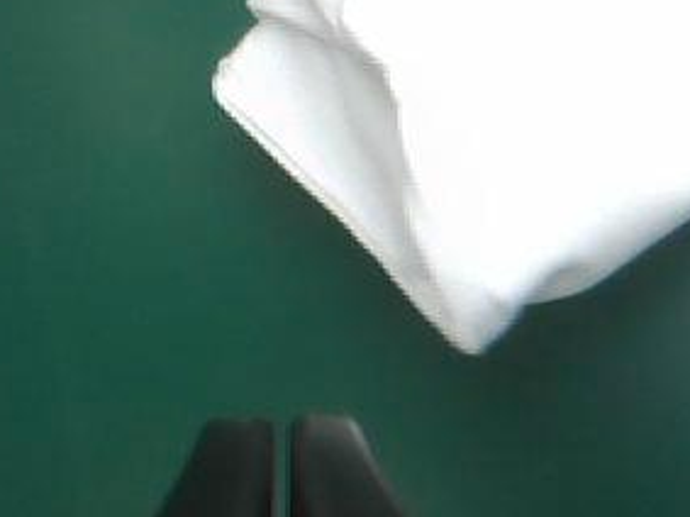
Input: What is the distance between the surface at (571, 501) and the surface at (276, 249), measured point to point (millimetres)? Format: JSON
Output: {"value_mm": 121}
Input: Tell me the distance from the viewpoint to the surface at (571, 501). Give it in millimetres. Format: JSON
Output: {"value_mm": 357}
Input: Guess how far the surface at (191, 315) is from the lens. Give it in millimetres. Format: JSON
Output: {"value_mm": 406}
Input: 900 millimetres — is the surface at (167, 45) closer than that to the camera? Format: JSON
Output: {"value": true}
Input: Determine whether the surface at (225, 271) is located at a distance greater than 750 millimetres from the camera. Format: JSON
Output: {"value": false}
